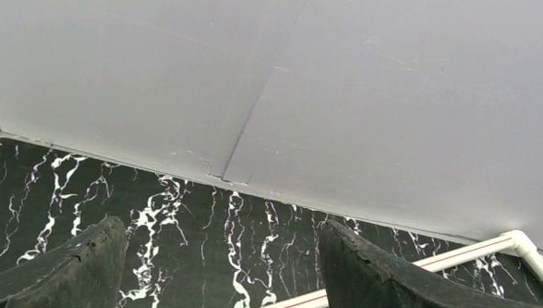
- Is the spot at pixel 109,38 set back farther from the camera than the spot at pixel 184,209? (Y/N)
- N
- Could you estimate how far the spot at pixel 537,18 is from the camera? Report lengths in meters. Roughly is fine. Tell me briefly.
- The spot at pixel 537,18 is at a depth of 0.50 m.
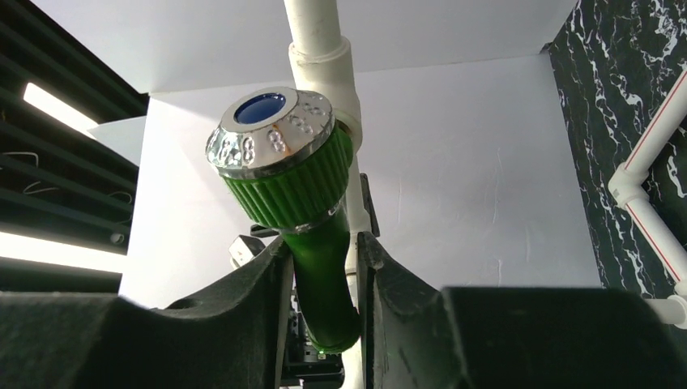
- Is the spot at pixel 313,109 set back farther from the camera than the spot at pixel 426,114? (Y/N)
- N
- Could you estimate how far the spot at pixel 144,189 is from the camera? Report lengths in meters. Roughly is fine. Tell me briefly.
- The spot at pixel 144,189 is at a depth of 0.83 m.
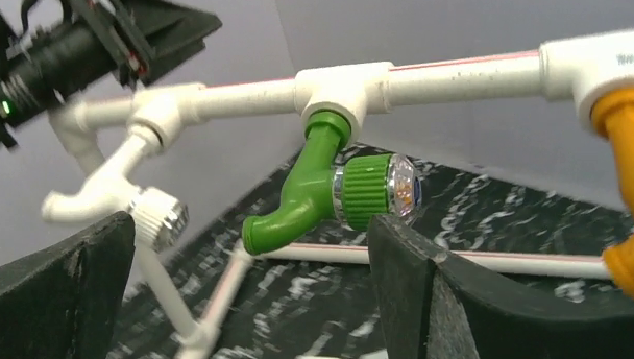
- Is the spot at pixel 110,279 set back farther from the camera than the spot at pixel 546,147? (Y/N)
- N
- Could you estimate how far the spot at pixel 289,85 is from the camera? Report lengths in meters. Roughly is fine. Tell me briefly.
- The spot at pixel 289,85 is at a depth of 0.31 m.
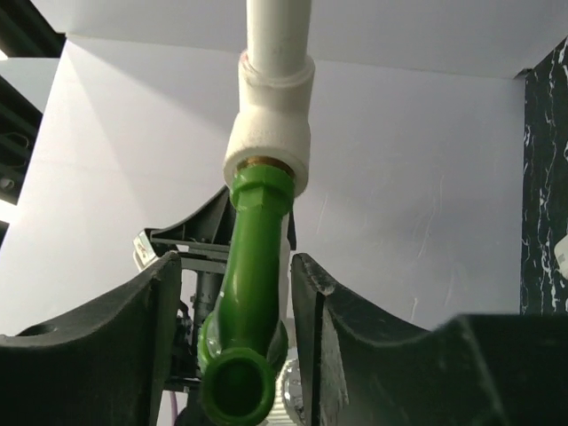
- Is the spot at pixel 367,49 set back farther from the camera than the spot at pixel 123,356? (Y/N)
- Y
- Could you estimate how far the spot at pixel 347,224 is from the camera? Report lengths in meters. Roughly is fine. Tell me briefly.
- The spot at pixel 347,224 is at a depth of 0.72 m.
